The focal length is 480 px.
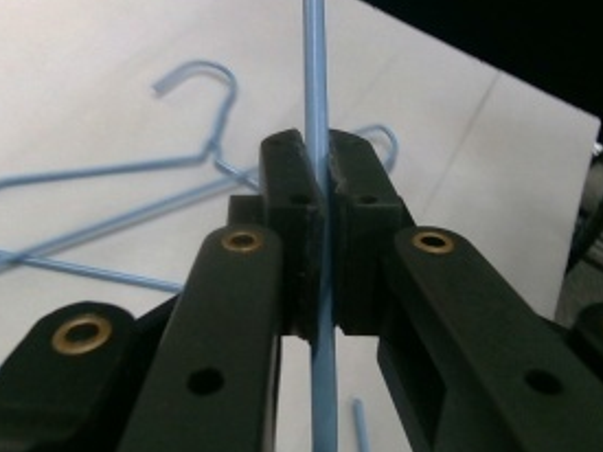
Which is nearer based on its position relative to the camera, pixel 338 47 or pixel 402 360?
pixel 402 360

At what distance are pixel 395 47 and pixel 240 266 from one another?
0.445 meters

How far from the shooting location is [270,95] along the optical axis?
1.269 ft

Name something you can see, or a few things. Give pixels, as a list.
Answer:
- blue hanger (316, 49)

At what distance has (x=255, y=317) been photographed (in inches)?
2.48

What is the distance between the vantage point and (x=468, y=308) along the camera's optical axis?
66mm

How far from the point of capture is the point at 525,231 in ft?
1.210

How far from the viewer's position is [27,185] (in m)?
0.287

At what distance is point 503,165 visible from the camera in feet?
1.329

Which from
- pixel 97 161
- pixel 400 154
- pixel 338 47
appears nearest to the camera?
pixel 97 161

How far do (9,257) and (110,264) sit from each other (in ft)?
0.177

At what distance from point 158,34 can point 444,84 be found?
26.3 centimetres

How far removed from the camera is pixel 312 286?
3.53 inches

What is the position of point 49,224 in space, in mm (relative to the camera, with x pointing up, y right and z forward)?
(1, -151, 276)

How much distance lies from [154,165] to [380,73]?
23.2 cm

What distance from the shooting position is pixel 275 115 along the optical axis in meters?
0.375

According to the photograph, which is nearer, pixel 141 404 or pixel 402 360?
pixel 141 404

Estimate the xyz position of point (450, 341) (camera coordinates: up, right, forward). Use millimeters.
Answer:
(-15, 19, 62)
